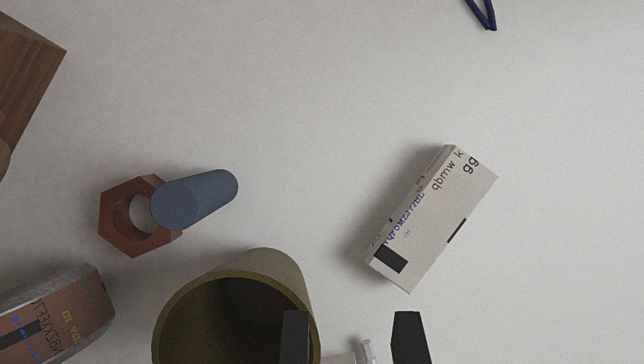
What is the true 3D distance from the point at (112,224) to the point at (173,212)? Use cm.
8 centimeters
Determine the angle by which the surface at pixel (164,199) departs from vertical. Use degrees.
90 deg
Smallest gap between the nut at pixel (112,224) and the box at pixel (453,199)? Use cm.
10 centimeters
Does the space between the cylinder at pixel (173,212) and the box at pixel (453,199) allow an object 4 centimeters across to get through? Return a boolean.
True
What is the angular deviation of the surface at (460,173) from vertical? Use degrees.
90 deg
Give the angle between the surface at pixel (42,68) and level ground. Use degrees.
90 deg
